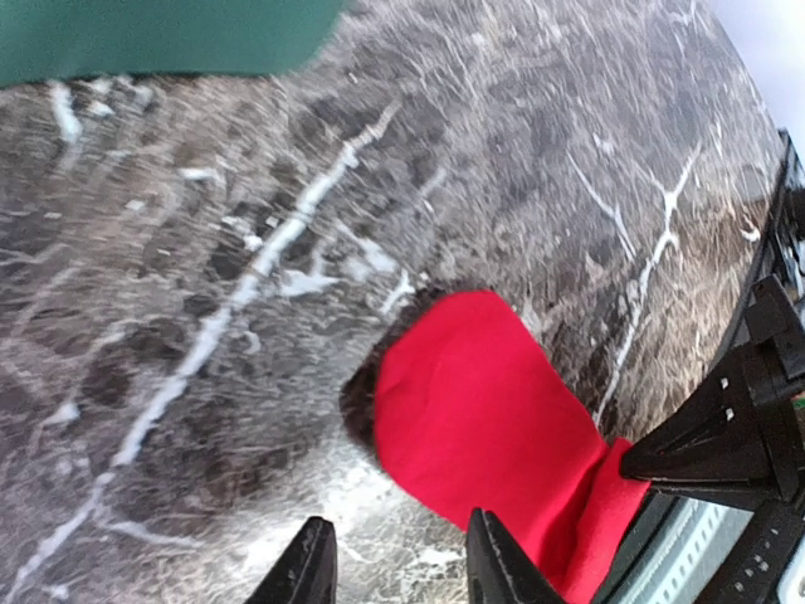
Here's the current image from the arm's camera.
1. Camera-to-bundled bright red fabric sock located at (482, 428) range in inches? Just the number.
6.4
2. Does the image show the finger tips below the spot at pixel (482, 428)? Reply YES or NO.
YES
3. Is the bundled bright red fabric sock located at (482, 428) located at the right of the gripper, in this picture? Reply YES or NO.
YES
